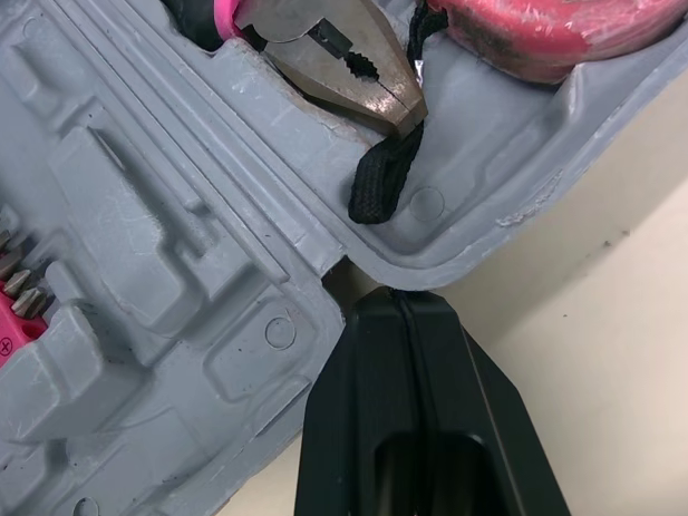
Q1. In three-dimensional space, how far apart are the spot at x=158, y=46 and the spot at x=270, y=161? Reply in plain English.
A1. As the crow flies, the spot at x=158, y=46 to the spot at x=270, y=161 is 4.6 cm.

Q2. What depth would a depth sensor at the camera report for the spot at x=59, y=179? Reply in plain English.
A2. The spot at x=59, y=179 appears at a camera distance of 11.4 cm.

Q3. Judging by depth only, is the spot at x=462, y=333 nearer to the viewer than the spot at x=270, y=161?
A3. yes

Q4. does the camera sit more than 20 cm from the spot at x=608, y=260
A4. no

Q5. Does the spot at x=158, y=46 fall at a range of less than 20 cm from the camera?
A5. yes

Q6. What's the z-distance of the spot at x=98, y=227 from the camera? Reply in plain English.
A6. Relative to the camera, the spot at x=98, y=227 sits at a depth of 10.8 cm.

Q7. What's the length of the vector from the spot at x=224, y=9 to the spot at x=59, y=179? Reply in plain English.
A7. As the crow flies, the spot at x=224, y=9 to the spot at x=59, y=179 is 6.1 cm.

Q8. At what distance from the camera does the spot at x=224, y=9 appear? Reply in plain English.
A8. In camera coordinates, the spot at x=224, y=9 has a depth of 10.7 cm.

